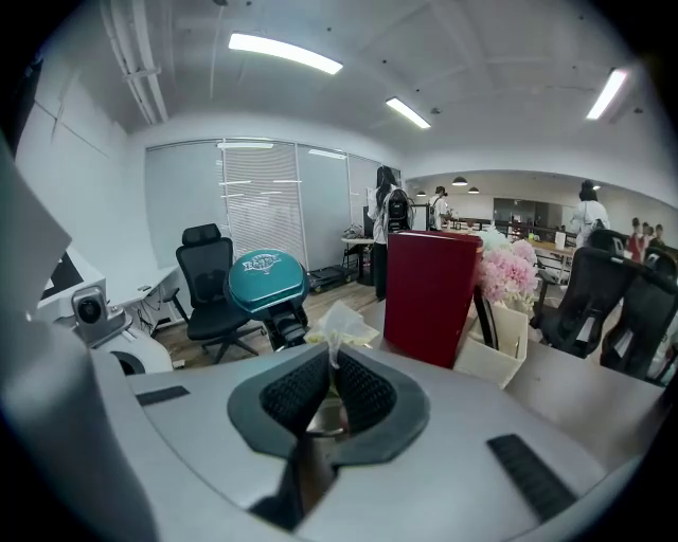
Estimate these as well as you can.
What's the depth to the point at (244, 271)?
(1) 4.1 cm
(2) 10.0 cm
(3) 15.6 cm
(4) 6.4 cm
3
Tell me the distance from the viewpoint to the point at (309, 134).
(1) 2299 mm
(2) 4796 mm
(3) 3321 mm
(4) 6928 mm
1
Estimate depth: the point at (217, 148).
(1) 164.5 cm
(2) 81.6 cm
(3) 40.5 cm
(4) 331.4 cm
1
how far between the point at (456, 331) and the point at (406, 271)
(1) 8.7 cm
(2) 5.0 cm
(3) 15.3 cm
3
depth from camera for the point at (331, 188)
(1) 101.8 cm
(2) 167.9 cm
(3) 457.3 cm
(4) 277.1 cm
4
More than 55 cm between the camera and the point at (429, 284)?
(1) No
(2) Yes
1
